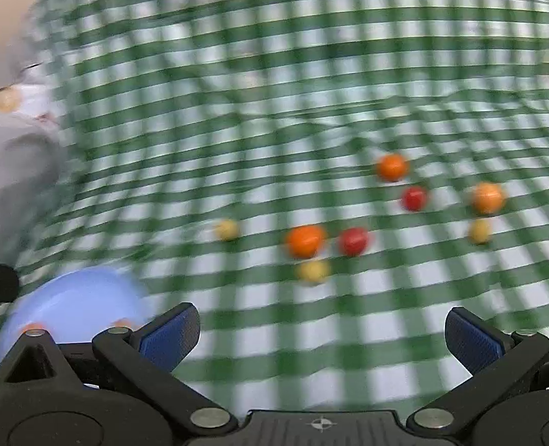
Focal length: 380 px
i need the depth for the surface at (399, 441)
Use a full sentence.
Answer: The surface at (399, 441) is at a depth of 50mm.
How far is the surface at (399, 441) away from the surface at (355, 388)? Use a full sentence.
Answer: The real-world distance between the surface at (399, 441) and the surface at (355, 388) is approximately 250mm.
How far is the surface at (57, 215) from me, looking through this camera? Use a full sentence.
Answer: In this image, the depth of the surface at (57, 215) is roughly 552mm.
The surface at (419, 28) further away than the surface at (385, 328)? True or false?
Answer: true
How much is the distance from the surface at (398, 234) to the surface at (385, 328)? Use a full sentence.
Answer: The 3D distance between the surface at (398, 234) and the surface at (385, 328) comes to 130mm.
